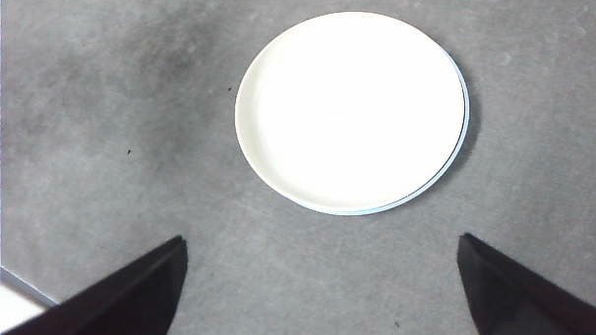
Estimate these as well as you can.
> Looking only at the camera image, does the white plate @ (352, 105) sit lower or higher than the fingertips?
higher
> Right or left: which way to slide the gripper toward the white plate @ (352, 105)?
right
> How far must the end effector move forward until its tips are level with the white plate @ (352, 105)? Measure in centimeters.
30.4cm
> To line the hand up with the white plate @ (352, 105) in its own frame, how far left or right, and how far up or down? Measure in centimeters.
right 2.9cm; down 4.8cm
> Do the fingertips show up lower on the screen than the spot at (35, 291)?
no
